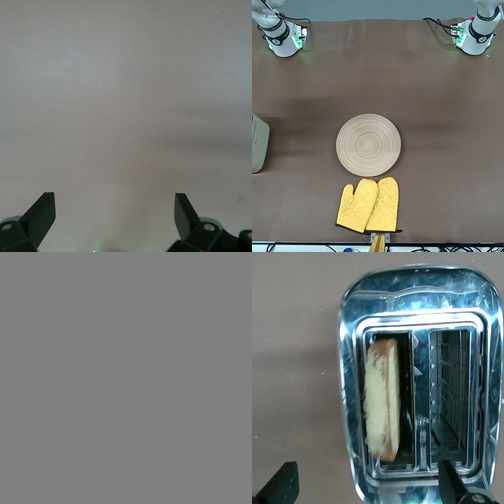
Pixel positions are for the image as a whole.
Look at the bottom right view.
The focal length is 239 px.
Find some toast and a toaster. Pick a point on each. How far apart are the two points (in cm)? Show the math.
Toast: at (383, 414), depth ~ 20.3 cm
Toaster: at (419, 289), depth ~ 19.9 cm
Offset across the image ~ 11.0 cm
Depth offset = 20.3 - 19.9 = 0.4 cm
Straight-line distance = sqrt(offset across the image**2 + depth offset**2) = sqrt(11.0**2 + 0.4**2) = 11.0 cm
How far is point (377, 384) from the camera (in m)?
0.201
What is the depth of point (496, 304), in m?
0.203
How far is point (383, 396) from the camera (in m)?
0.202
